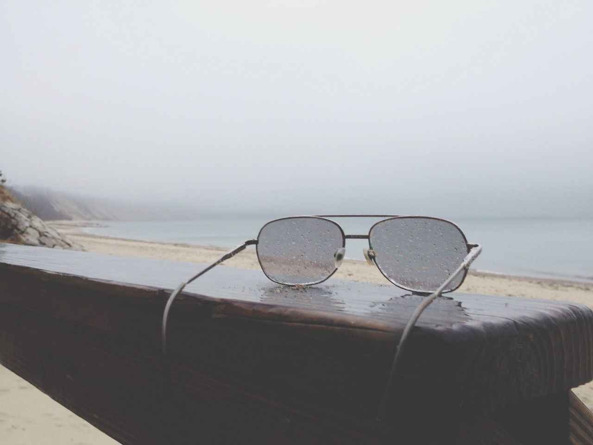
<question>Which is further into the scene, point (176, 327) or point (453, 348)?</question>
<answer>point (176, 327)</answer>
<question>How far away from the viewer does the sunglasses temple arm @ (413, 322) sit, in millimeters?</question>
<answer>240</answer>
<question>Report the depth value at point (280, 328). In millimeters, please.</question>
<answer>289</answer>
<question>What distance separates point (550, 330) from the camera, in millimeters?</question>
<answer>267</answer>
